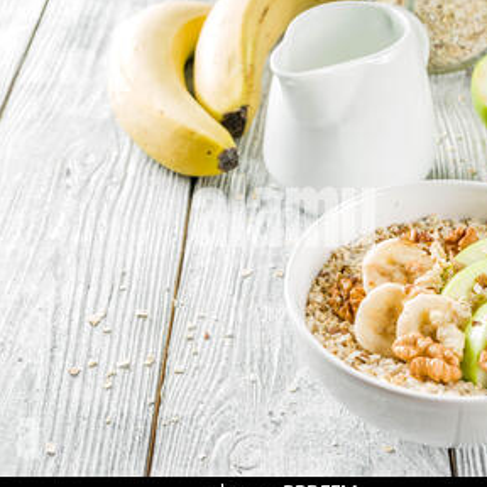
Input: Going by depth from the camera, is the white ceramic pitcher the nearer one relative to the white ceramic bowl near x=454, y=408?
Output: No
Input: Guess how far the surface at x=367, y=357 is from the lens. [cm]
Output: 64.7
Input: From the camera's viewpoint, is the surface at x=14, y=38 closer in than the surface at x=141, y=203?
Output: No
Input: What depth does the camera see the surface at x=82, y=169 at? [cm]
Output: 81.9
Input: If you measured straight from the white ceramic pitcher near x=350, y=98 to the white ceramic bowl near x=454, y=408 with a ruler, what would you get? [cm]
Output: 20.2
